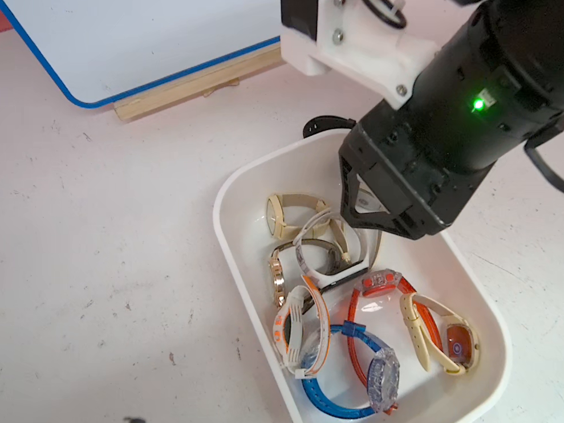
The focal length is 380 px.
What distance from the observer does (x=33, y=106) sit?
0.482 metres

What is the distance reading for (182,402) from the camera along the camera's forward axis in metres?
0.311

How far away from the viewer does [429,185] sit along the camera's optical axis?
0.670 feet

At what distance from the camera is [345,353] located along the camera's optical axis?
1.025ft

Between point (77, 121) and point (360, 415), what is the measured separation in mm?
417

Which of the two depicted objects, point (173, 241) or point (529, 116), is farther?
point (173, 241)

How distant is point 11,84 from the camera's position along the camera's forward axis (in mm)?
502

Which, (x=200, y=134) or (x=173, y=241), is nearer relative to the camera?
(x=173, y=241)

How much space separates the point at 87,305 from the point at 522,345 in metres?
0.385

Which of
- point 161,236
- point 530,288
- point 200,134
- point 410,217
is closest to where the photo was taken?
point 410,217

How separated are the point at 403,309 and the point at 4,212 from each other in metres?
0.396

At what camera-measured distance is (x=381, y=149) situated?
210 mm

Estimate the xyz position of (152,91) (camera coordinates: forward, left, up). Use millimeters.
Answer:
(427, 130, 114)

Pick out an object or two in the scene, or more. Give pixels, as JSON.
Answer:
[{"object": "black watch", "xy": [320, 124]}]

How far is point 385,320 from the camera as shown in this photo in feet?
1.059

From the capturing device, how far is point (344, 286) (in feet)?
1.106

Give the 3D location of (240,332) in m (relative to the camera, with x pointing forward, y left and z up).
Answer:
(0.333, 0.034, -0.100)

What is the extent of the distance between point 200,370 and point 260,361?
1.97 inches
